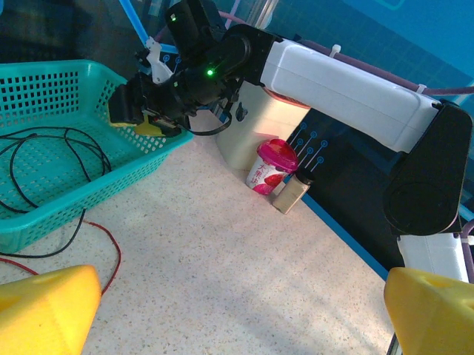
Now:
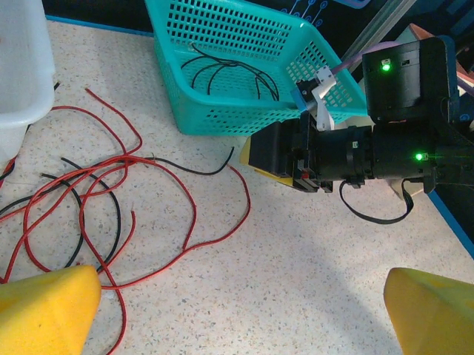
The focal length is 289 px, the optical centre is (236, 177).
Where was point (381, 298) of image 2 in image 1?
[280, 309]
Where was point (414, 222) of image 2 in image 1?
[297, 231]
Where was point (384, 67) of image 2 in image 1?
moved
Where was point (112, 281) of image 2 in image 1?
out of view
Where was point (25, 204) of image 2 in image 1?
out of view
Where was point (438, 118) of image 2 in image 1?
moved
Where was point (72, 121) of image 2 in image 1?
out of view
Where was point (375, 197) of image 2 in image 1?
[260, 218]
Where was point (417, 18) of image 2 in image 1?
hidden
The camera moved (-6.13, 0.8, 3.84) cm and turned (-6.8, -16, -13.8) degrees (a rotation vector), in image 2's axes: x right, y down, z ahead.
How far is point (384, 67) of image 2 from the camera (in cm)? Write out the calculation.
Match in image 1: it moved, so can't triangulate
Depth ≈ 24.0 cm
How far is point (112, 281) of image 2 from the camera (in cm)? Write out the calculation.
Match in image 1: out of view, so can't triangulate
Depth ≈ 27.7 cm
